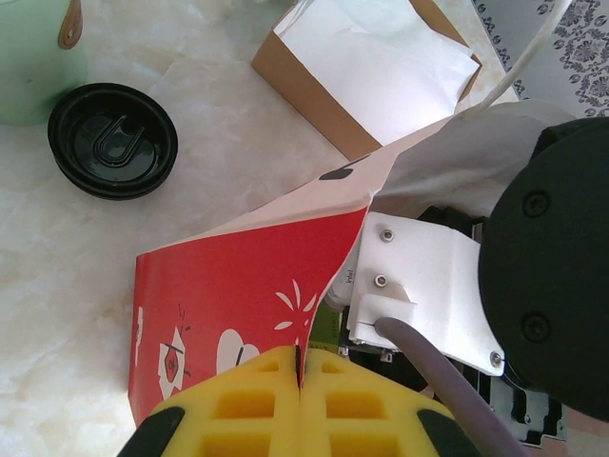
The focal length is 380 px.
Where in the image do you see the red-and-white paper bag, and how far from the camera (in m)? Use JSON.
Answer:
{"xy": [237, 285], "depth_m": 0.121}

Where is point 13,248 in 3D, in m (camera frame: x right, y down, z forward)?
(-0.210, 0.013, 0.274)

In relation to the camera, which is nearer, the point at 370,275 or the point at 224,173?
the point at 370,275

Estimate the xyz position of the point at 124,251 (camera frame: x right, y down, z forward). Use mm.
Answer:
(-143, 17, 306)

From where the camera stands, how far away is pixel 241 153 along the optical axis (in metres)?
0.365

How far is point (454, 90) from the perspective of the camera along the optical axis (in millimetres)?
451

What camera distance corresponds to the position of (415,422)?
0.060 metres

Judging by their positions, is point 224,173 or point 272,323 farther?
point 224,173

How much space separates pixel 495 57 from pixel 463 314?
0.574 metres

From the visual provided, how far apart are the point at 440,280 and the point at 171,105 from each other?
0.292 m

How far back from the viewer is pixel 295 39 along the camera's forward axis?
0.356 m

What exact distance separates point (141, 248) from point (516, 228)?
290 mm

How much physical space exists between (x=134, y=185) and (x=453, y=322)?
242 mm

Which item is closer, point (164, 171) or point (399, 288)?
point (399, 288)

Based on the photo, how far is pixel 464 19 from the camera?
0.556 m

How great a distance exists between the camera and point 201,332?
0.471 feet

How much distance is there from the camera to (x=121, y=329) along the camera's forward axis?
296 millimetres

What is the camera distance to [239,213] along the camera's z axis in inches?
13.97
